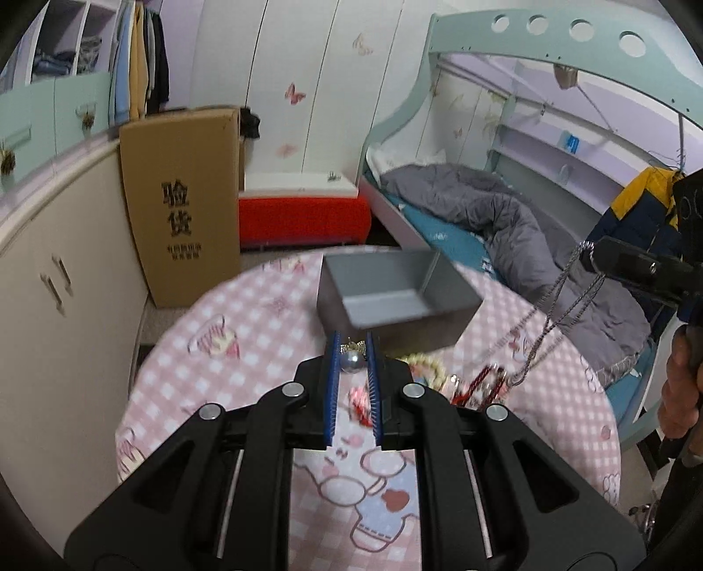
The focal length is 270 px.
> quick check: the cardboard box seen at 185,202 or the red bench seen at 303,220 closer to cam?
The cardboard box.
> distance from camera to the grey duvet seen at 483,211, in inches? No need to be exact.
46 inches.
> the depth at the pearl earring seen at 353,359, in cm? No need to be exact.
13 centimetres.
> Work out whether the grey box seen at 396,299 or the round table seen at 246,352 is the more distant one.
The grey box.
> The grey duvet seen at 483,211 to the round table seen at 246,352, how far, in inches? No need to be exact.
48 inches.
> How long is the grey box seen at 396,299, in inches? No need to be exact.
6 inches.
